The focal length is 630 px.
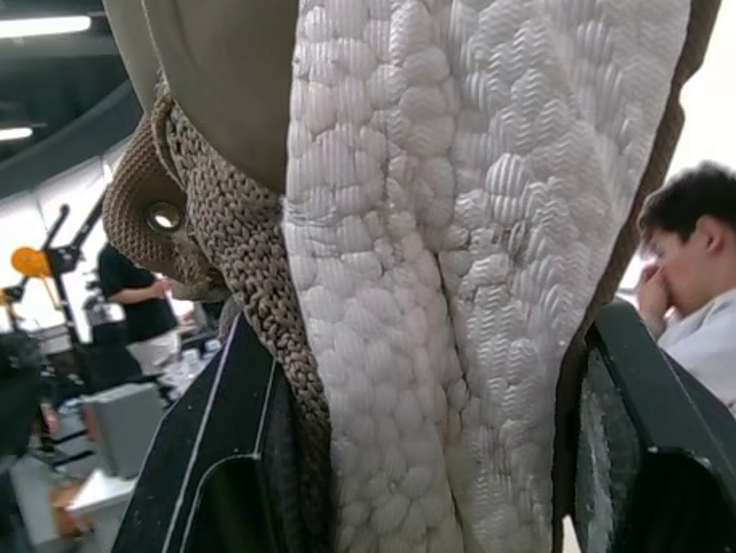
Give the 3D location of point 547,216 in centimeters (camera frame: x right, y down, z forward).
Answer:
(2.0, -0.7, 6.8)

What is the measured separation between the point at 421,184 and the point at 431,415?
0.087ft

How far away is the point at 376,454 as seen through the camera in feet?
0.24

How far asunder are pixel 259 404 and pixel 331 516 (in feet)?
0.06

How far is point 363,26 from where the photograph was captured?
65mm

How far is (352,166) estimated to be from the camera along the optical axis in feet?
0.22

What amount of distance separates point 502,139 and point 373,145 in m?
0.01

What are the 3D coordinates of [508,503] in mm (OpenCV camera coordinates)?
(18, 29, 79)

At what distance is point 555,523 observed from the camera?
81mm

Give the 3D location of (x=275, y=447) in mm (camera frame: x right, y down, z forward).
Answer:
(-10, 18, 65)

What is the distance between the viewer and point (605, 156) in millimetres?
70

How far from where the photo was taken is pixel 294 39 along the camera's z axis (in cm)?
7.4

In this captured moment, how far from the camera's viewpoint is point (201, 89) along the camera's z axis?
7.5 centimetres

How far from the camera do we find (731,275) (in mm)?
873

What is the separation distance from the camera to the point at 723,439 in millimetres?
62

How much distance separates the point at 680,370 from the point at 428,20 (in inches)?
1.87

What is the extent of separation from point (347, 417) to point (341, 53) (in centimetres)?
3.9
